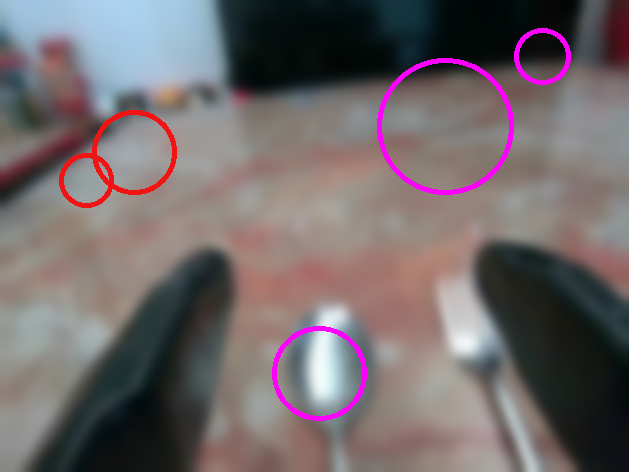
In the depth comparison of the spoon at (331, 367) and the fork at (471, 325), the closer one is the spoon.
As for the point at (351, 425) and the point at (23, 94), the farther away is the point at (23, 94).
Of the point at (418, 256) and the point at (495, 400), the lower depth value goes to the point at (495, 400).
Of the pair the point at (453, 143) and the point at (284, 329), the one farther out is the point at (453, 143).
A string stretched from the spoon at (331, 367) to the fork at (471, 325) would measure 8.0 cm.
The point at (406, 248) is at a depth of 28.0 cm.
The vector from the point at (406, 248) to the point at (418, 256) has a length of 1.2 cm.
